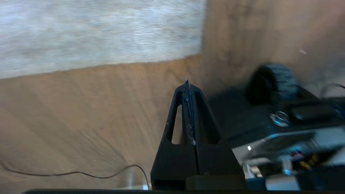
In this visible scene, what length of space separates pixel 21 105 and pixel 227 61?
2.136 ft

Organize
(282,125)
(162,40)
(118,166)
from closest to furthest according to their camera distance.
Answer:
(282,125) < (162,40) < (118,166)

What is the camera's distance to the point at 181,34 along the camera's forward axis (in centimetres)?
41.5

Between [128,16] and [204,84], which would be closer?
[128,16]

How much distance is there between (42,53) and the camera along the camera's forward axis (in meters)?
0.414

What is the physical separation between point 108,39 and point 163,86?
0.711ft

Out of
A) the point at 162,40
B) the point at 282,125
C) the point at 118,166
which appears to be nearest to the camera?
the point at 282,125

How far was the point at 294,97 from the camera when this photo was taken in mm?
452

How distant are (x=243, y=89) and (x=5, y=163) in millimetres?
1069

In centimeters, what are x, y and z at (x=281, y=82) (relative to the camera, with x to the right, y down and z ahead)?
(28.4, -4.5, 45.2)

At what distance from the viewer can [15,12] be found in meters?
0.345

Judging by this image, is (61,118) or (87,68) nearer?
(87,68)

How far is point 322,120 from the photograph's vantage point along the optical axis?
1.213ft

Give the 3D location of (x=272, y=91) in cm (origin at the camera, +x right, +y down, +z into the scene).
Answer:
(26.2, -2.1, 45.7)

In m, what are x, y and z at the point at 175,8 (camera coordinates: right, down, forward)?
(0.006, -0.196, 0.372)

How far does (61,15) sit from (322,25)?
639mm

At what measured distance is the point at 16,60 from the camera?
1.384 ft

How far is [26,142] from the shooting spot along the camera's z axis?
686 millimetres

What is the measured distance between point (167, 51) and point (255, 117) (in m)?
0.260

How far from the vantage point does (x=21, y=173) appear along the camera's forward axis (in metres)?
0.863

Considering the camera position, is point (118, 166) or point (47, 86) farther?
point (118, 166)

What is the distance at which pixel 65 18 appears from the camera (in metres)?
0.361

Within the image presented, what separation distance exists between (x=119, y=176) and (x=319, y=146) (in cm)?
97.4
